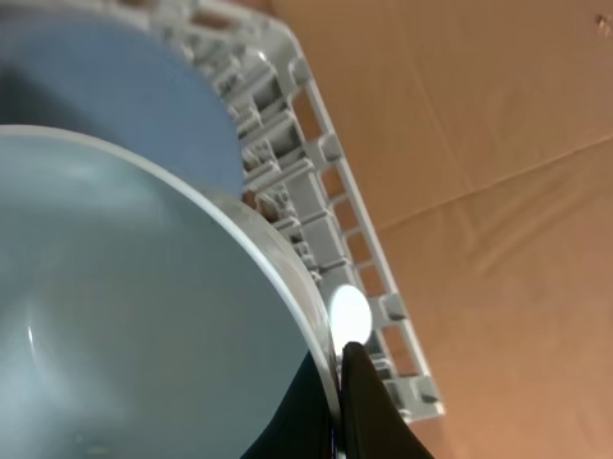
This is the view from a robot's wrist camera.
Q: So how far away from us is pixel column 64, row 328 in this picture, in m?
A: Maybe 0.136 m.
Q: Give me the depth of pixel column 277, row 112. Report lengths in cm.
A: Close to 49.0 cm.
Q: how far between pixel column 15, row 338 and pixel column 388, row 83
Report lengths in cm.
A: Best guess: 53.2 cm.
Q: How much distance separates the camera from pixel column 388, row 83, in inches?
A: Pixel column 388, row 83 sits about 22.2 in away.
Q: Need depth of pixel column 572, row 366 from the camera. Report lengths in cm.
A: The depth is 48.7 cm.
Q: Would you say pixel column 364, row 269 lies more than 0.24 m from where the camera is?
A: yes
